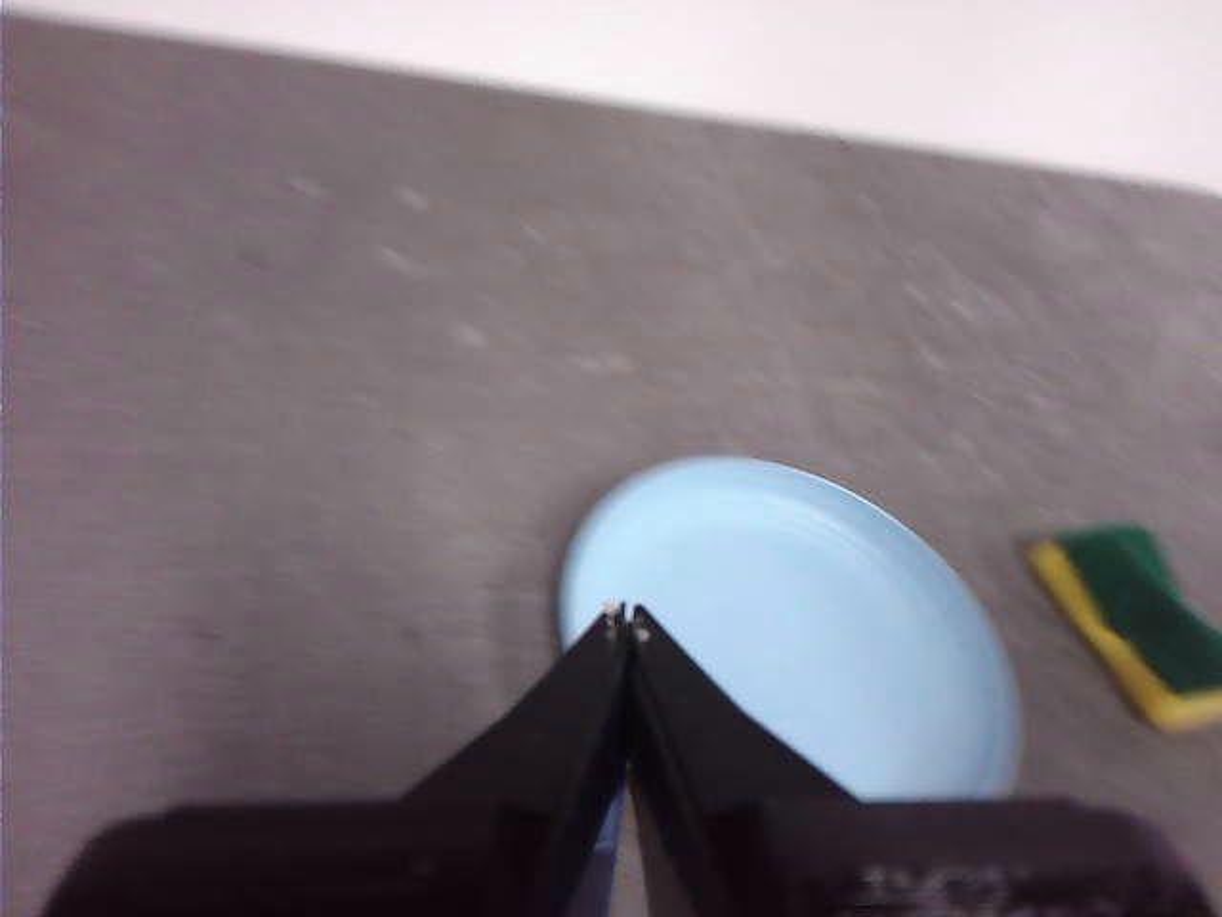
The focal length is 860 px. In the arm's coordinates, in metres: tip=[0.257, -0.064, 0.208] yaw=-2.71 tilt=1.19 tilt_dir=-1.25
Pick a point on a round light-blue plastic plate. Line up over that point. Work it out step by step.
Round light-blue plastic plate: at (802, 631)
Spot straight below the gripper: below the image
Gap right in the image ≈ 0.132 m
Gap up in the image ≈ 0.154 m
Image right, in the arm's axes = (cos(yaw), sin(yaw)) = (cos(-2.71), sin(-2.71)) = (-0.908, -0.418)
Image up, in the arm's axes = (-sin(yaw), cos(yaw)) = (0.418, -0.908)
Move = gap right × image right + gap up × image up = 0.132 × (-0.908, -0.418) + 0.154 × (0.418, -0.908) = (-0.055, -0.195) m
Goal = tip + move = (0.257, -0.064) + (-0.055, -0.195) = (0.202, -0.259) m
Distance to move = √((-0.055)² + (-0.195)²) = 0.203 m
Lined up before the move (within 0.02 m)? 0.203 ≥ 0.02, so no
